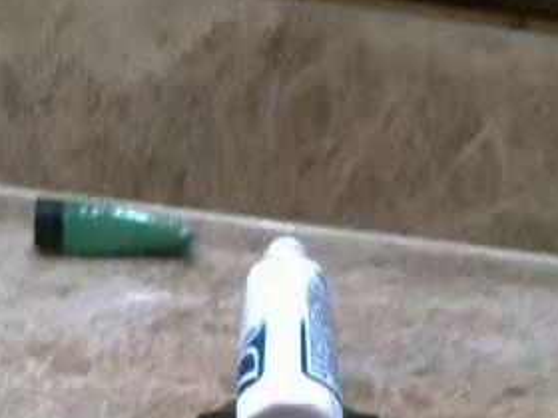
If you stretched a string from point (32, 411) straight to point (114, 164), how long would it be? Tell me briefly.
Best guess: 0.22 m.
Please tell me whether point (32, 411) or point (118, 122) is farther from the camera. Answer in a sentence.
Point (118, 122) is the farther one.
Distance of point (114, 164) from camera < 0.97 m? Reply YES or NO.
YES
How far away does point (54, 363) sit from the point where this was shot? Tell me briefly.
Looks like 0.30 m.
